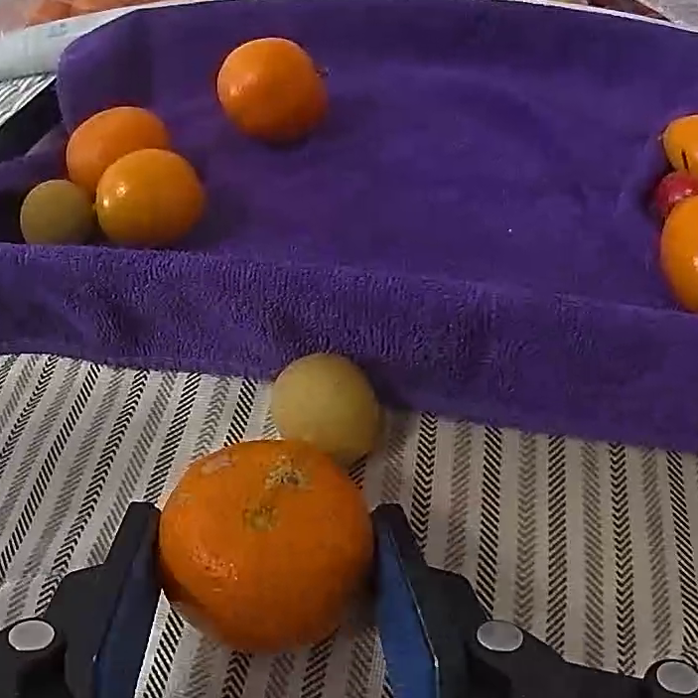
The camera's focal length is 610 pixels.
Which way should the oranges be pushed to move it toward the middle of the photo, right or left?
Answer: Right
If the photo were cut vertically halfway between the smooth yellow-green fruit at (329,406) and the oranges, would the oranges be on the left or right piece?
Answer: Left
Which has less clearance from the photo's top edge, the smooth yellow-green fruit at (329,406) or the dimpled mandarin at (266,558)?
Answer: The smooth yellow-green fruit
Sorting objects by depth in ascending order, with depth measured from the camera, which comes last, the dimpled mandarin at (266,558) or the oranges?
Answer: The oranges
